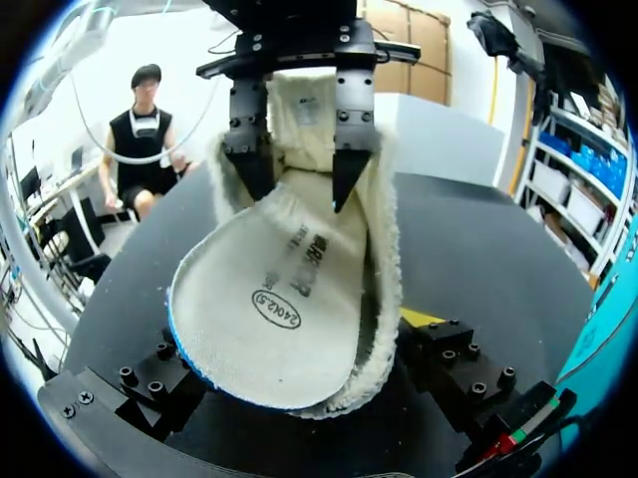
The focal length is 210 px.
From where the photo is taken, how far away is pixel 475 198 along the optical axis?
29.4 centimetres

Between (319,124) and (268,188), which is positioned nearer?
(268,188)

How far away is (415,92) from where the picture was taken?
3.664 feet

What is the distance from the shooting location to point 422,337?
6.9cm

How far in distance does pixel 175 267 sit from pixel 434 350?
0.184 m

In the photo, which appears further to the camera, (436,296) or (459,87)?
(459,87)

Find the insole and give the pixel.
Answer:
[274, 310]

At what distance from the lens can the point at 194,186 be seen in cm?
28.4

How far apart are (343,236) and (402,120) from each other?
281 mm

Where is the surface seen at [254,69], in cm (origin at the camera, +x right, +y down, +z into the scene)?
(-4.0, -10.2, 9.5)

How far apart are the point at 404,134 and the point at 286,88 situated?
0.802 ft

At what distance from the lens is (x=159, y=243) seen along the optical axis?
0.557ft

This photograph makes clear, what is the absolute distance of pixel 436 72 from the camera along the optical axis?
102.3cm

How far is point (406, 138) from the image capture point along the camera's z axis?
313 millimetres

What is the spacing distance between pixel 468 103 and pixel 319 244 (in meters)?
2.048

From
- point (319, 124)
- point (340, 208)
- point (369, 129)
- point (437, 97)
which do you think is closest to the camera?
point (369, 129)

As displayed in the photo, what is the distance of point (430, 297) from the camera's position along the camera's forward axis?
0.440ft

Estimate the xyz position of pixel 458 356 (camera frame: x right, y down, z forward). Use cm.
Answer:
(5.2, 4.5, 5.7)
